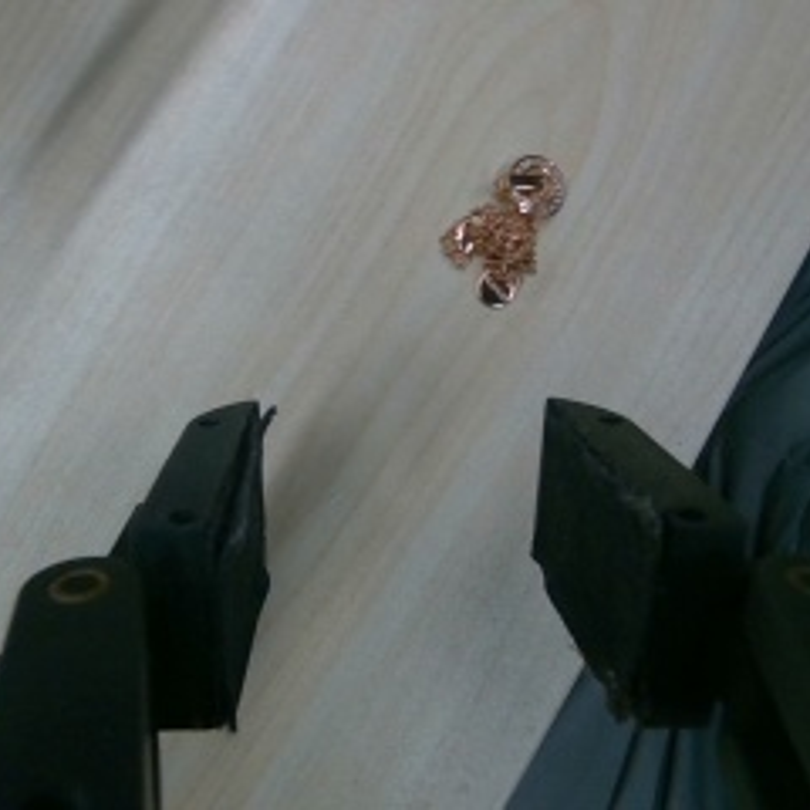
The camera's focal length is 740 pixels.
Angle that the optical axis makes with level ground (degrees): 80
